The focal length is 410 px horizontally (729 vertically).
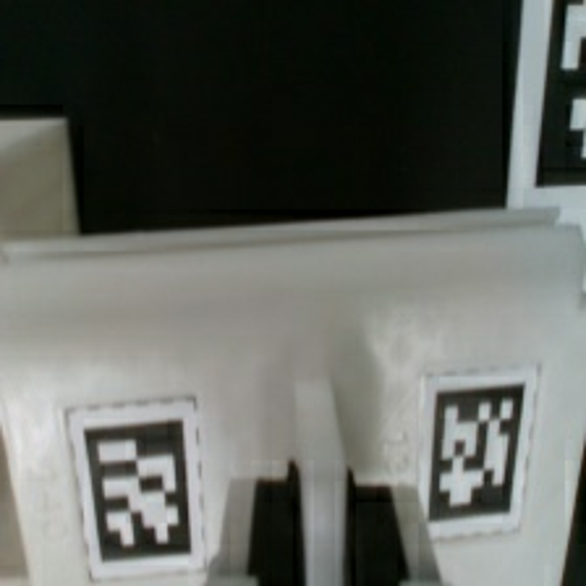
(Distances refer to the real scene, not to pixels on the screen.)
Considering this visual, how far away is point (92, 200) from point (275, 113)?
6.3cm

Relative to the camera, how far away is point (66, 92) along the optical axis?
5.15 inches

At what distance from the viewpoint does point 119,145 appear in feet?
0.445

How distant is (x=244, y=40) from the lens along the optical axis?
0.135 metres

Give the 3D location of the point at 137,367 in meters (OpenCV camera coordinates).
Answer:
(-0.042, 0.012, 0.110)

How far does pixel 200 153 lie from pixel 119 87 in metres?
0.027

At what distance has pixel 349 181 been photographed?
147 mm

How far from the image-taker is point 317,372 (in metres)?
0.114

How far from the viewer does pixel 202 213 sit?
0.143 metres

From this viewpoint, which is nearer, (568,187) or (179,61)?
(179,61)

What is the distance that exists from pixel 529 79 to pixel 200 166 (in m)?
0.118

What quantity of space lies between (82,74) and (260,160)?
58 millimetres

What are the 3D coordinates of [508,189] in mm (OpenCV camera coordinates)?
(79, -21, 156)

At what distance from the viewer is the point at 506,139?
0.152 metres

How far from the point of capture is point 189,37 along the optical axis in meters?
0.132

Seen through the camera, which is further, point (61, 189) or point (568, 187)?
point (568, 187)

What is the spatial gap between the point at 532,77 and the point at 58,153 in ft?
0.524

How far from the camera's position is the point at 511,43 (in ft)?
0.477

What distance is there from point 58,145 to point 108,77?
0.019 metres

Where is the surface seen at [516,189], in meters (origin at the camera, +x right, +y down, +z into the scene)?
(0.083, -0.021, 0.156)
